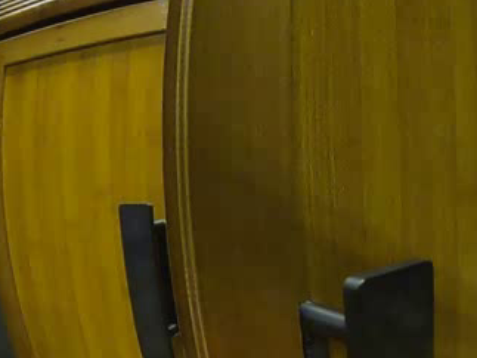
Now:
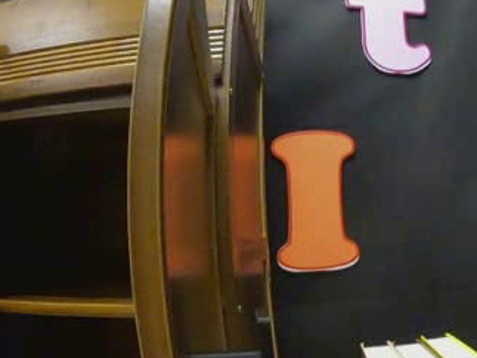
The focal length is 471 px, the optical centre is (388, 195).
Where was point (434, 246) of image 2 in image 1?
out of view
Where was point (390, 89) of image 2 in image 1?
out of view
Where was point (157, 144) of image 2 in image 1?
moved
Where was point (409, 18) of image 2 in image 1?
out of view
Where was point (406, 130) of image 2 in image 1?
out of view
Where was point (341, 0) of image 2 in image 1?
out of view
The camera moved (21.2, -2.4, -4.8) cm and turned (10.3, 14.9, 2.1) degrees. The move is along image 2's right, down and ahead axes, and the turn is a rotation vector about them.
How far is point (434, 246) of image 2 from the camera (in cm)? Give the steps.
Match in image 1: out of view, so can't triangulate
Depth: about 103.9 cm
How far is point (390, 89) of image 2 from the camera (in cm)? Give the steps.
Match in image 1: out of view, so can't triangulate
Depth: about 108.4 cm
